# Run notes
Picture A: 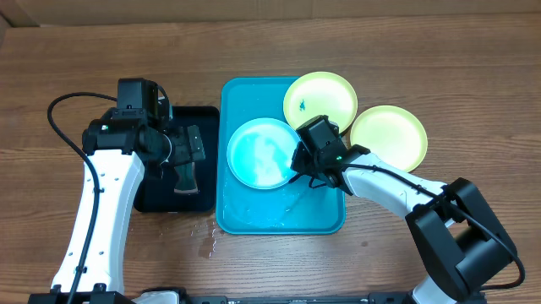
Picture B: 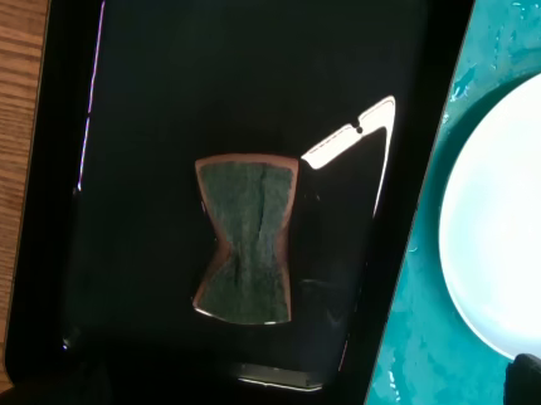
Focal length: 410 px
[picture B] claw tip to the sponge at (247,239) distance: 5.1 inches.
